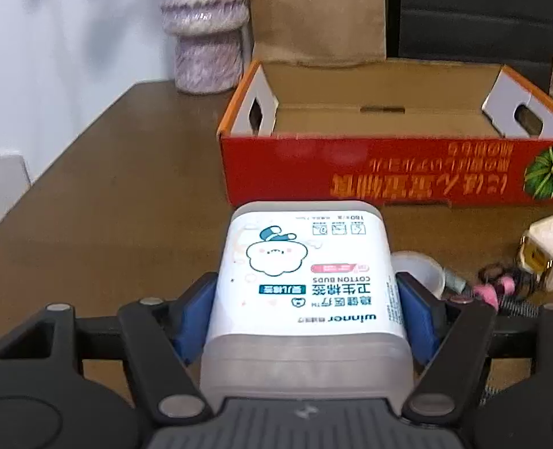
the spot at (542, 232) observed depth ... 11 inches.
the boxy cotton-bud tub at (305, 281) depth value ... 5 inches.
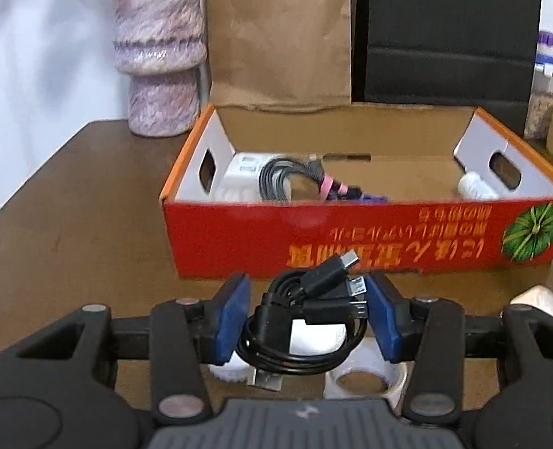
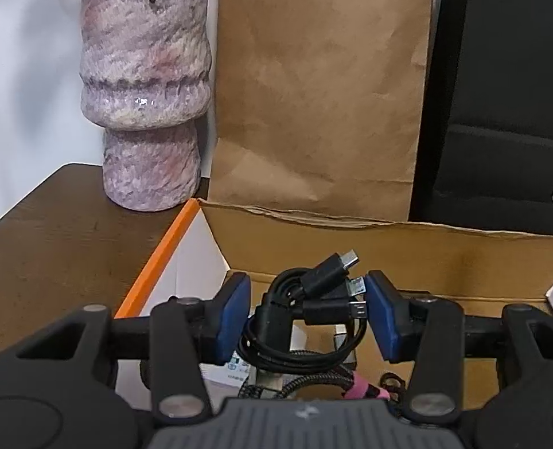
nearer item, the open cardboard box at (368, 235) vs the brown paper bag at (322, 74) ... The open cardboard box.
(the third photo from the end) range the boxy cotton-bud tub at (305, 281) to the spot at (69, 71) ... 31 inches.
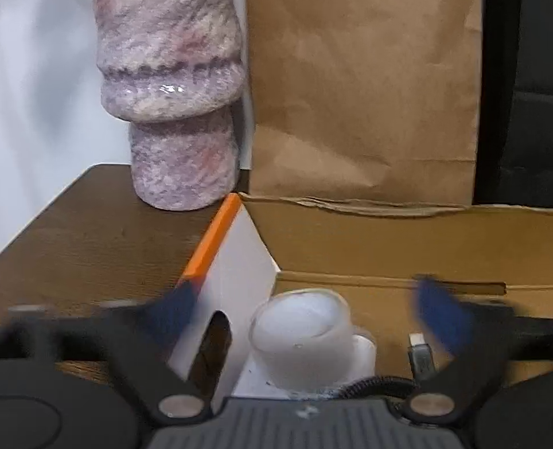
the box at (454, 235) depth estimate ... 10 inches.
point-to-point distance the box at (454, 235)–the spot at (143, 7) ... 11 inches.
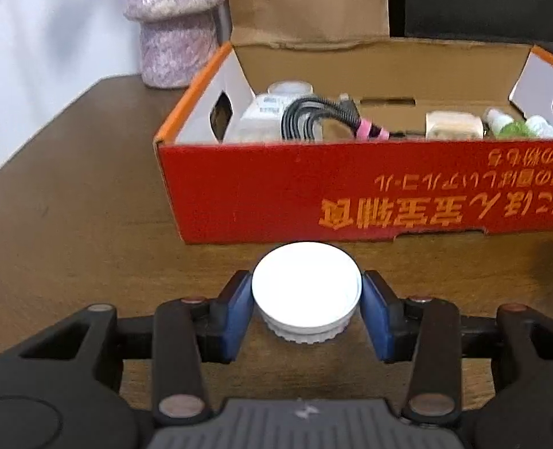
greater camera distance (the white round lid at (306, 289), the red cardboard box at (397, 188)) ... The red cardboard box.
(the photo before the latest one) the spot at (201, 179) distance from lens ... 15 inches.
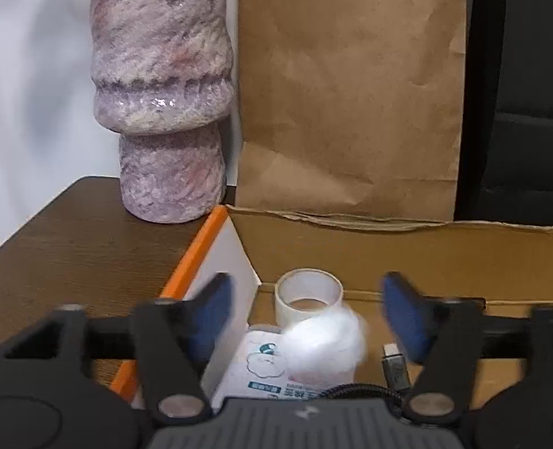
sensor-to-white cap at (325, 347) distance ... 8 inches.
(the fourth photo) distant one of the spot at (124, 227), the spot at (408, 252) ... The spot at (124, 227).
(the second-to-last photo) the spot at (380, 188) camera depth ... 9 inches.
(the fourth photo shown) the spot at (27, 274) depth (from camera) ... 13 inches.
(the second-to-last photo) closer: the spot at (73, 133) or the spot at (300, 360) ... The spot at (300, 360).
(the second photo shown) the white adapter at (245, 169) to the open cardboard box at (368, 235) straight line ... 6 inches.
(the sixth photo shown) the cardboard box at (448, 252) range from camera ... 11 inches.
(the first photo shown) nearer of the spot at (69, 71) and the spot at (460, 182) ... The spot at (460, 182).
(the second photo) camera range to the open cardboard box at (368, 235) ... 12 inches.
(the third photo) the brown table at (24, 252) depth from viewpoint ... 14 inches.
